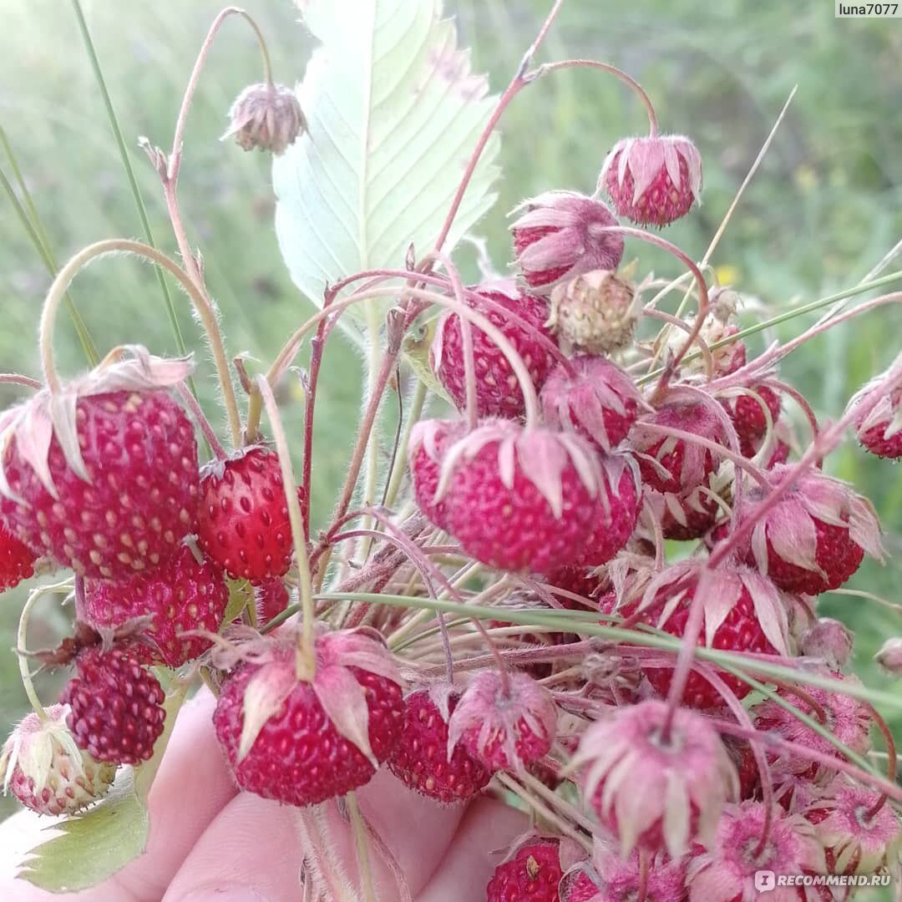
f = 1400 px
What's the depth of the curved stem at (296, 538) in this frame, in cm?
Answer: 11.8 centimeters.
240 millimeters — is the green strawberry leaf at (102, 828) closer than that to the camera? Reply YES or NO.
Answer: YES.
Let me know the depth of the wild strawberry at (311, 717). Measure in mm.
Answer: 123 millimeters.
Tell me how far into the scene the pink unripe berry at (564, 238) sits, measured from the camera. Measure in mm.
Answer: 131 millimeters.
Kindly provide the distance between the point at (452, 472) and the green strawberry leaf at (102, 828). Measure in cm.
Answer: 5.8 centimeters.
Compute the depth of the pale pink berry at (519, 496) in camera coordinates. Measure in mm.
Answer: 112 millimeters.
